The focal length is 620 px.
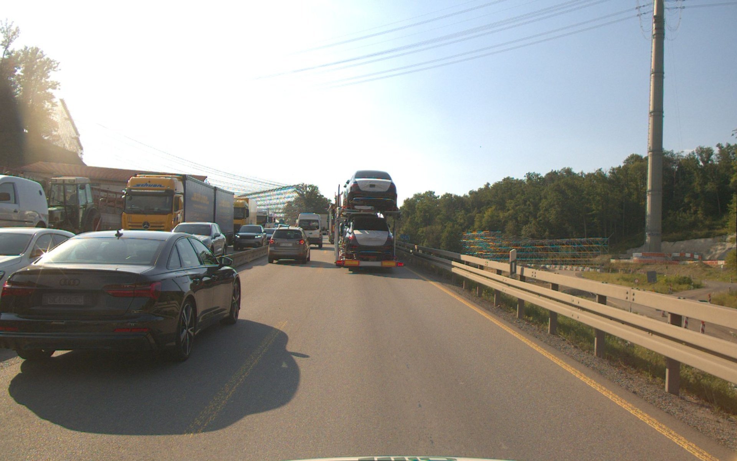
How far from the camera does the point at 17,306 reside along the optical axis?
5.44 m

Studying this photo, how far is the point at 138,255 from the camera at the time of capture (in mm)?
6235

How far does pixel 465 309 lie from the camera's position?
12.3 meters

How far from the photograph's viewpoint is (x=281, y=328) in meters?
9.57

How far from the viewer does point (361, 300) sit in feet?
44.5

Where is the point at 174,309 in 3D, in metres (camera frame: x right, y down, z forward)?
(-2.15, 0.85, 6.68)

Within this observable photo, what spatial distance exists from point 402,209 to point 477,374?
1724 centimetres

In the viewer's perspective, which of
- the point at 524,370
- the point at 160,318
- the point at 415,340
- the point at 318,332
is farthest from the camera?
the point at 318,332

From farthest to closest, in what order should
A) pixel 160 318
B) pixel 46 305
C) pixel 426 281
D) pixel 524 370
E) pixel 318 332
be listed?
pixel 426 281, pixel 318 332, pixel 524 370, pixel 160 318, pixel 46 305

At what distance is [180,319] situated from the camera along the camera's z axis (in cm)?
676

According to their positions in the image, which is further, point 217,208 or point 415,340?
point 217,208

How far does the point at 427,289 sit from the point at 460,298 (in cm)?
217

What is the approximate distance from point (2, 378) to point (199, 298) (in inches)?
82.1

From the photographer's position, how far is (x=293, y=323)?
33.1ft

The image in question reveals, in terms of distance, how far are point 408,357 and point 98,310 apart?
361 cm

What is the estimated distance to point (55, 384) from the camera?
572cm

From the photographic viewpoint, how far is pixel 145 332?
5.51 m

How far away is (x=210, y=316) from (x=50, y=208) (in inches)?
491

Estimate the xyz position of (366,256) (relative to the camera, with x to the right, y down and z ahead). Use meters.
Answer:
(-0.34, 1.09, 24.29)

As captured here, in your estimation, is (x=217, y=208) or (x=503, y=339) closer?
(x=503, y=339)

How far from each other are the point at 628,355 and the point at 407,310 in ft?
14.2

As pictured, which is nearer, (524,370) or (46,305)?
(46,305)

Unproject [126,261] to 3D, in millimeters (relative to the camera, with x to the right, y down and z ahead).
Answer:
(-2234, 293, 5584)
